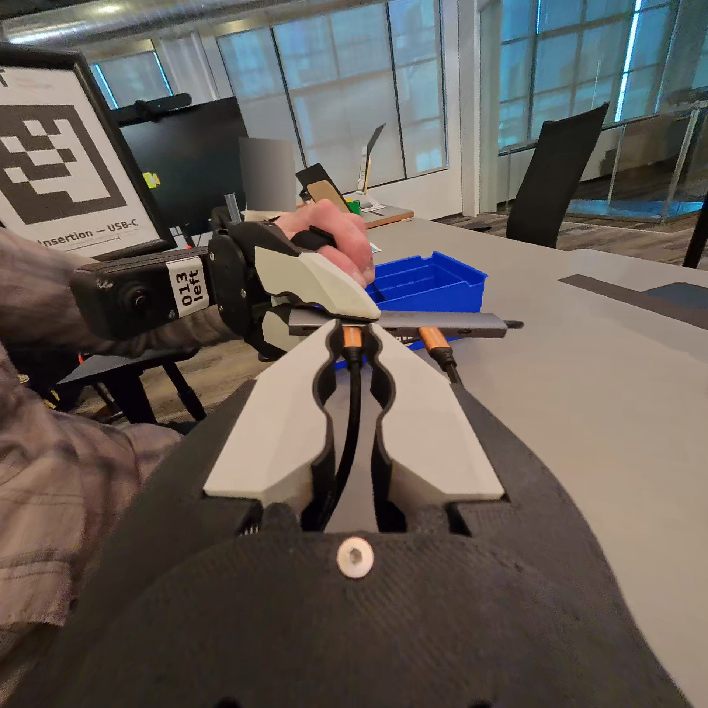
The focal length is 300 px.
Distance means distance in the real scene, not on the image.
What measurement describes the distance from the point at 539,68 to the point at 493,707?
6.559 m

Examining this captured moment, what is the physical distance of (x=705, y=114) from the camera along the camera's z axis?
2408 mm

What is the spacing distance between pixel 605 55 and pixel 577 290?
651.5cm

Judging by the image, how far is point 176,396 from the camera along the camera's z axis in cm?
193.8

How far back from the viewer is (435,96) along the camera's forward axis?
439.9 centimetres

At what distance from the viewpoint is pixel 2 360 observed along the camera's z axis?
25.7 cm

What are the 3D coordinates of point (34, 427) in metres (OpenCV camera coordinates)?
(-0.280, 0.064, 0.260)

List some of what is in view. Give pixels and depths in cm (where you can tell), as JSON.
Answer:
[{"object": "blue bin", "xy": [429, 284]}, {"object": "grey table", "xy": [574, 421], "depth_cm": 31.2}]

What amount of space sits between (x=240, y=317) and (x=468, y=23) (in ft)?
18.889

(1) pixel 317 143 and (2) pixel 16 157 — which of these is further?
(1) pixel 317 143

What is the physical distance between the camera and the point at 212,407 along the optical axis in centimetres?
173.1

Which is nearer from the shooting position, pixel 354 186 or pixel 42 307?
pixel 42 307

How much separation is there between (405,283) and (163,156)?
12.024 ft

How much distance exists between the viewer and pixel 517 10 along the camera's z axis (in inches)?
156.32

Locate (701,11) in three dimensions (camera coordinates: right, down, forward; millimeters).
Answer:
(4372, -4298, 3733)

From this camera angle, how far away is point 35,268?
28.7 centimetres

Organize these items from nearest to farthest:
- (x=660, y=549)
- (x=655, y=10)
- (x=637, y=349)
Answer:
(x=660, y=549)
(x=637, y=349)
(x=655, y=10)

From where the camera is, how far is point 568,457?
279 millimetres
